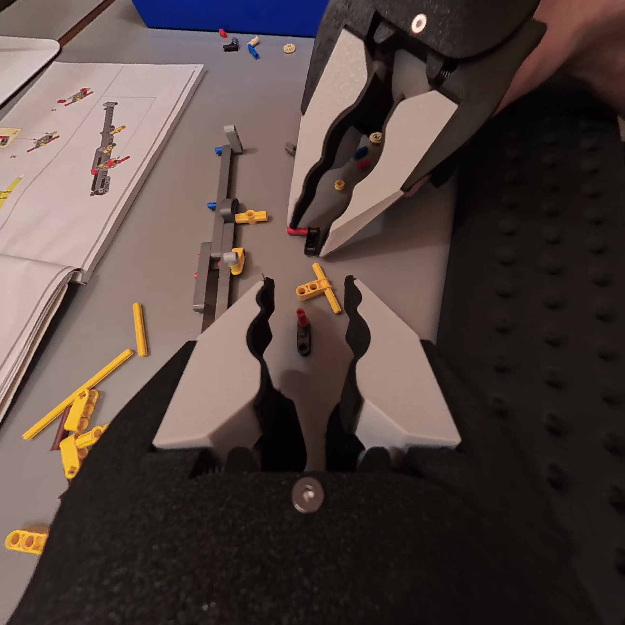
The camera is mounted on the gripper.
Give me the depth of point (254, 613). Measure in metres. roughly 0.037 m
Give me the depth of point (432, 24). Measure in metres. roughly 0.112 m
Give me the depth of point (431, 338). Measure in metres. roughly 0.159 m
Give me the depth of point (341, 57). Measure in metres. roughly 0.133 m
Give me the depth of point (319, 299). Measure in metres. roughly 0.175 m
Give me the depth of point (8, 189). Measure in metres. roughly 0.232 m
